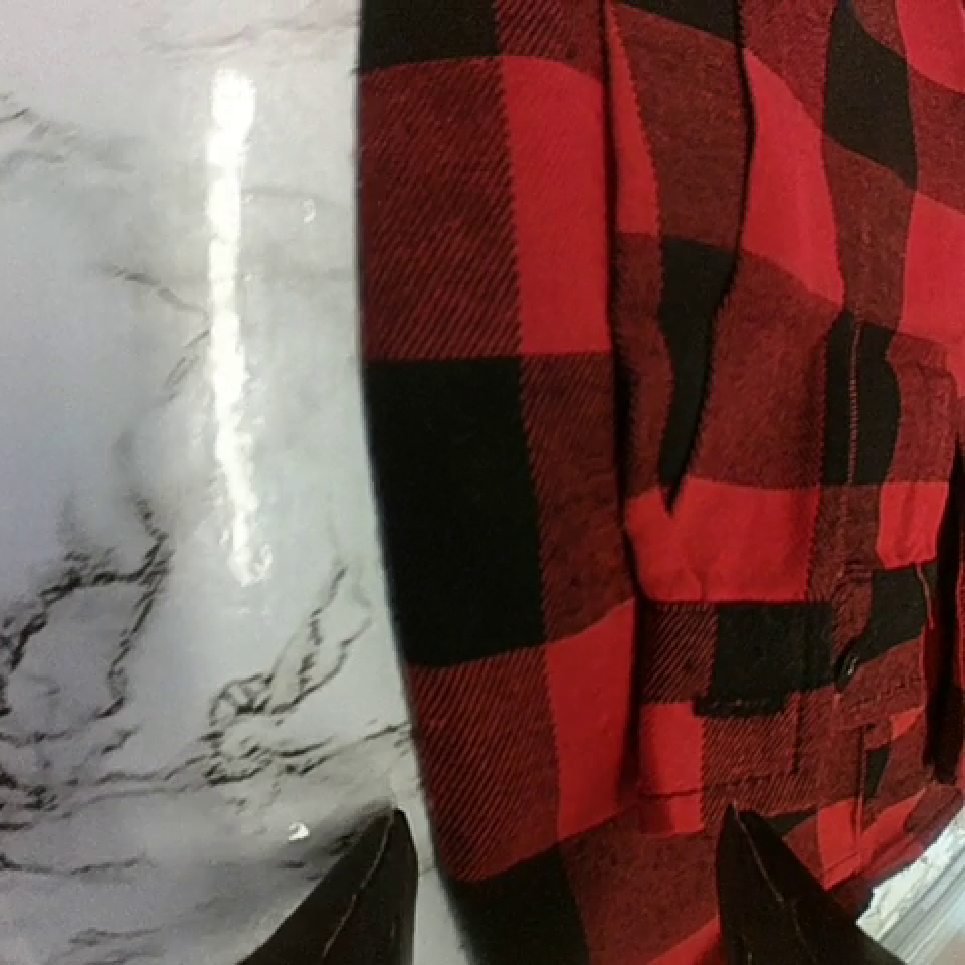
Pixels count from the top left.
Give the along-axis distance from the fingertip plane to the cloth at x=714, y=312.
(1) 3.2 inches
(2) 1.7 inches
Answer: (2) 1.7 inches
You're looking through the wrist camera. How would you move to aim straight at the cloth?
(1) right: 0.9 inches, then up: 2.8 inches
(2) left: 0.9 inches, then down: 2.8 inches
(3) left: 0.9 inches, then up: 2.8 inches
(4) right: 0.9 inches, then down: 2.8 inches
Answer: (1) right: 0.9 inches, then up: 2.8 inches
